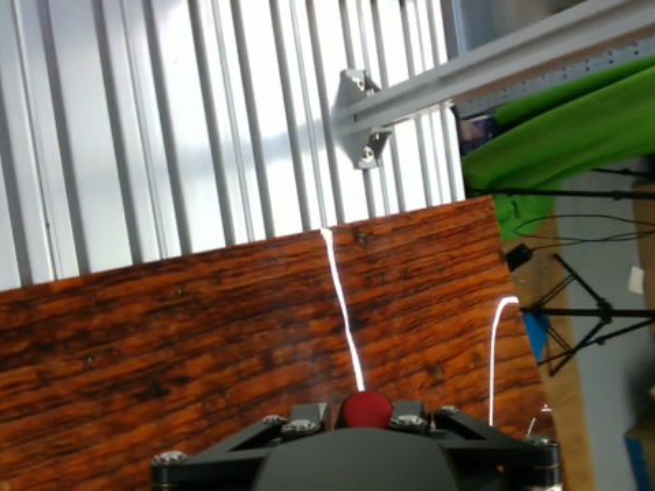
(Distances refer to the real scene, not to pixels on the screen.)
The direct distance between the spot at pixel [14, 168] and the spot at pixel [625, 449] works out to one hundred four inches.
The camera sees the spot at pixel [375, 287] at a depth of twenty-five inches.
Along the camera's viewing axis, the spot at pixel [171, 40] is twenty-one inches out.
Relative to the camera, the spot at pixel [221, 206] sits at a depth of twenty-two inches.
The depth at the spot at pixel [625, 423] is ninety-eight inches.
